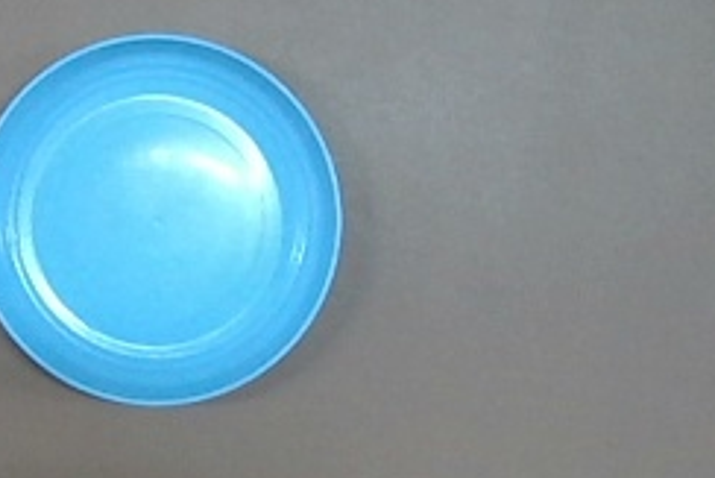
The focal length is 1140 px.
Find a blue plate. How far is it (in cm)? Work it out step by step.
Pixel: (153, 212)
Edge pixels: (156, 36), (156, 403)
Apparent span = 403 - 36 = 367 px
Actual span: about 19.6 cm
Distance = focal length * actual span / apparent span = 1140 * 19.6 / 367 = 60.9 cm
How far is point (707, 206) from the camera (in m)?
0.63
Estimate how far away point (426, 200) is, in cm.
62.6
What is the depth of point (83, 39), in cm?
61.8
